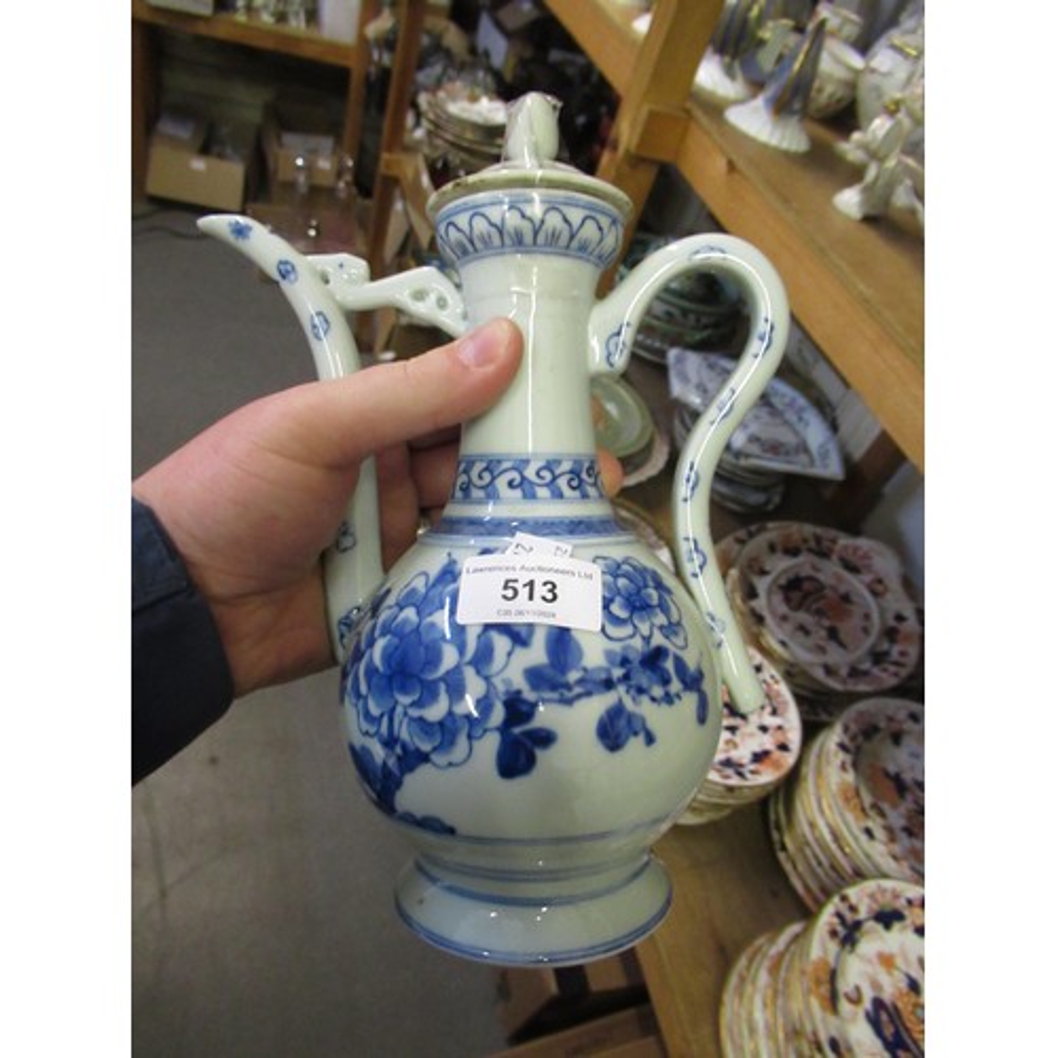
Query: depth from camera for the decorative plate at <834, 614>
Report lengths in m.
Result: 1.116 m.
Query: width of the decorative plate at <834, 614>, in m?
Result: 0.210 m.
